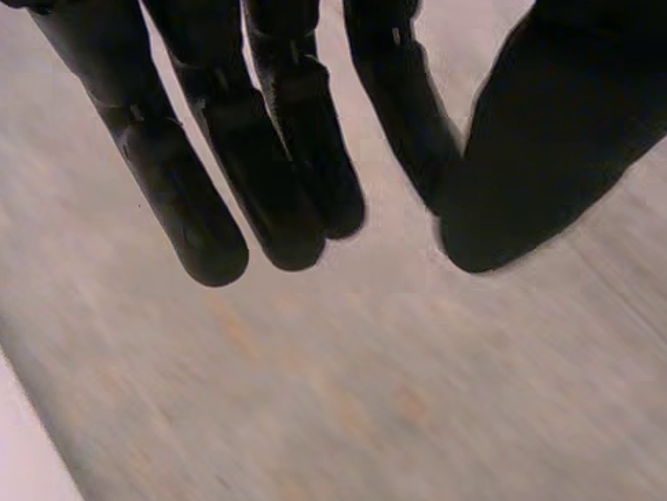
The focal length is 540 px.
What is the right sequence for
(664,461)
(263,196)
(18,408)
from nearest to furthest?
(263,196), (664,461), (18,408)

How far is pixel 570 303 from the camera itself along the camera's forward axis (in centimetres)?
54.4

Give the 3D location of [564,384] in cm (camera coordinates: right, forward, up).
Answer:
(23.0, 52.0, -13.4)

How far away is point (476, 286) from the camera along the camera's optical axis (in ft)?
1.848

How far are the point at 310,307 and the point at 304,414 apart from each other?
0.368ft

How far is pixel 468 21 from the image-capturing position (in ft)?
2.197

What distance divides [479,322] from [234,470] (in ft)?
0.957

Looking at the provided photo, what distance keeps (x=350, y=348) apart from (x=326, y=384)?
4.4cm

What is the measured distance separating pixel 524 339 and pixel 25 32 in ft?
2.480

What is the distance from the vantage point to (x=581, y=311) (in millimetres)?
540

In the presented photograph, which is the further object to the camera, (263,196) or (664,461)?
(664,461)

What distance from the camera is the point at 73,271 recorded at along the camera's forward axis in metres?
0.639

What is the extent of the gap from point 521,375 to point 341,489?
212 mm

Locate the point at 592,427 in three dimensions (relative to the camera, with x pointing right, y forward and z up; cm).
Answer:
(25.1, 50.4, -17.2)

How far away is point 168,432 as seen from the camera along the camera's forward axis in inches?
22.15

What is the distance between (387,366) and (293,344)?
10.2 cm

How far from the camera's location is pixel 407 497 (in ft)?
1.666

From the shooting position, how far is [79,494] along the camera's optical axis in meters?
0.550

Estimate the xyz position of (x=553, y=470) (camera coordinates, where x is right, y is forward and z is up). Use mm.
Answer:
(211, 497, -211)

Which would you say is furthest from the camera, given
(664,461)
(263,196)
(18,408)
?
(18,408)

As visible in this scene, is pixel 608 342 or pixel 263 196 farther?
pixel 608 342

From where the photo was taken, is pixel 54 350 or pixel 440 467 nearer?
pixel 440 467

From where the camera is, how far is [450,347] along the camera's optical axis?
0.547 meters
